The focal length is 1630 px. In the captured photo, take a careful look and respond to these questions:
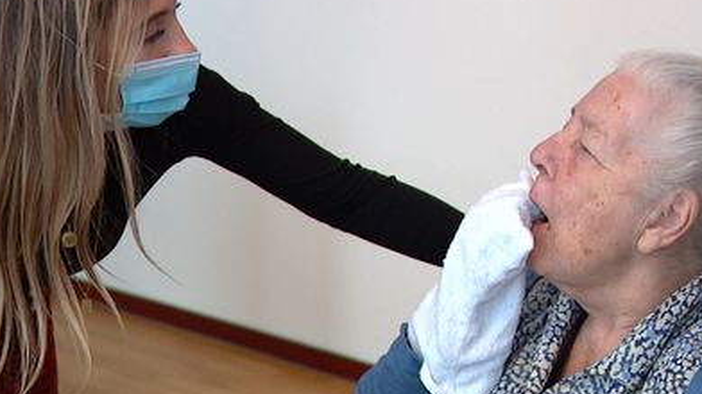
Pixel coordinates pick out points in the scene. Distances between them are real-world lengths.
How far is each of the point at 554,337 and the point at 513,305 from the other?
0.06 meters

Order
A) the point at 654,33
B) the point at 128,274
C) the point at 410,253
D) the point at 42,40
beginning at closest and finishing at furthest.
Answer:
the point at 42,40 → the point at 410,253 → the point at 654,33 → the point at 128,274

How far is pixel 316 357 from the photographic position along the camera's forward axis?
175 inches

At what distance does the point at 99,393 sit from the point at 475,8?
1.40 metres

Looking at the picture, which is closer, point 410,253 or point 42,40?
point 42,40

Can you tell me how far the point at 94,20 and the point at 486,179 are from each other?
7.90ft

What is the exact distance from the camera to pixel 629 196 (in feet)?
5.49

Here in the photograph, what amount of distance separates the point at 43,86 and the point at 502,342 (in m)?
0.56

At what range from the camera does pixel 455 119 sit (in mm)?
4047

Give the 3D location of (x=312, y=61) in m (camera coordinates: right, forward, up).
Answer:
(-0.10, 4.32, 0.36)

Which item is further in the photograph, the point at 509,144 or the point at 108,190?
the point at 509,144

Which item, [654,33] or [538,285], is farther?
[654,33]

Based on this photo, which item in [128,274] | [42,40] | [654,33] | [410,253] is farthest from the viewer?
[128,274]

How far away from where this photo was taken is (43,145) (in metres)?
1.67

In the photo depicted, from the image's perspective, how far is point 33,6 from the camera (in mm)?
1650

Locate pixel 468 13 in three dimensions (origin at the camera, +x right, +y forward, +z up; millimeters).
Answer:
(284, 3975, 445)

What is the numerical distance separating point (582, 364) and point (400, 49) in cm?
243

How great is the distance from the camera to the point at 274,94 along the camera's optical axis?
174 inches

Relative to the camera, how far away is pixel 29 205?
1.68 m

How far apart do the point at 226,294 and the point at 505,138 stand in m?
1.12

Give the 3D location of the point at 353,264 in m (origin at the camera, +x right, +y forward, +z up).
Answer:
(0.01, 4.32, -0.18)

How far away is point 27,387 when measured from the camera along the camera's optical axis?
1.72m

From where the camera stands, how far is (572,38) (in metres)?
3.76
